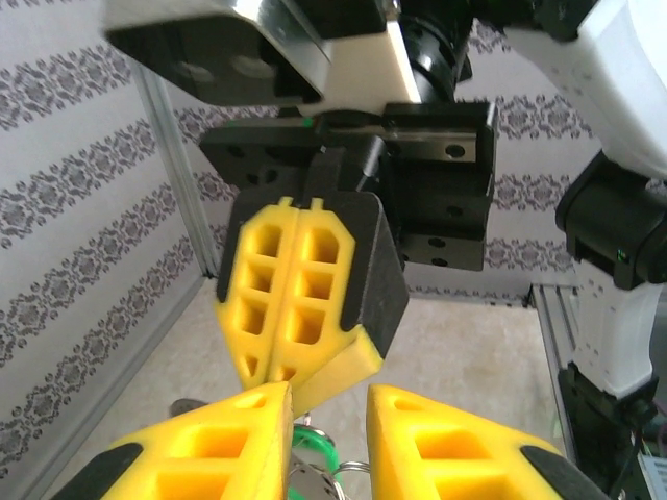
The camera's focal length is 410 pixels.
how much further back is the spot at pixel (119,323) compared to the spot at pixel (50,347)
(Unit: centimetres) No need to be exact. approximately 13 cm
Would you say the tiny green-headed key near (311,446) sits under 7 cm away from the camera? no
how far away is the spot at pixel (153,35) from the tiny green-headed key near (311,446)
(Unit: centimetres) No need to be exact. approximately 12 cm
